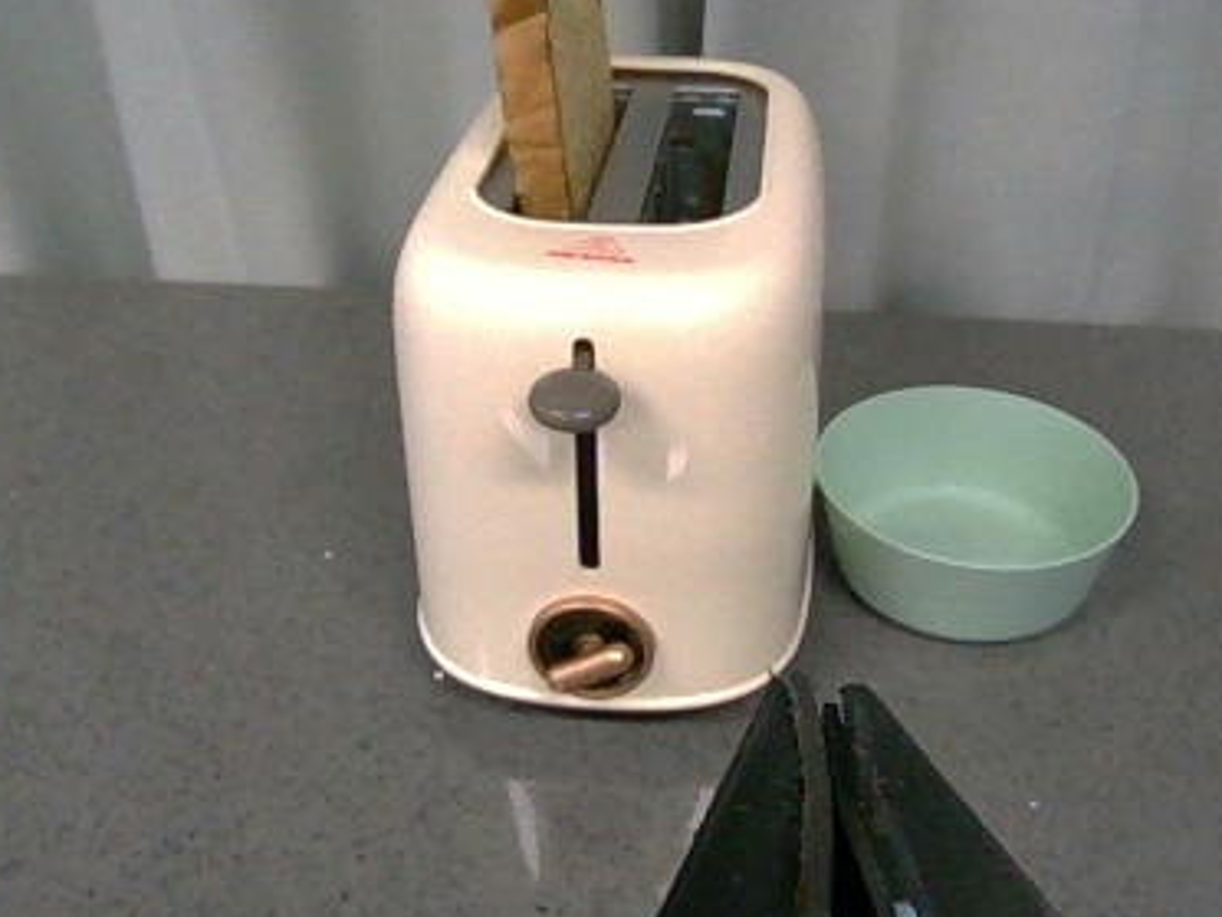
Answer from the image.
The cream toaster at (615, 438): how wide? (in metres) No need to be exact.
I'd estimate 0.12 m.
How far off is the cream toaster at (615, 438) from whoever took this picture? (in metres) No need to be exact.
About 0.36 m from the camera.
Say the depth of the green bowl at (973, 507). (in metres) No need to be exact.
Roughly 0.55 m from the viewpoint.
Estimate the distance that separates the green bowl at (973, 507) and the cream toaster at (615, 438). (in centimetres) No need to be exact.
Just about 23 cm.
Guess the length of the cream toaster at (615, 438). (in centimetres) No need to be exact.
Probably 18 cm.
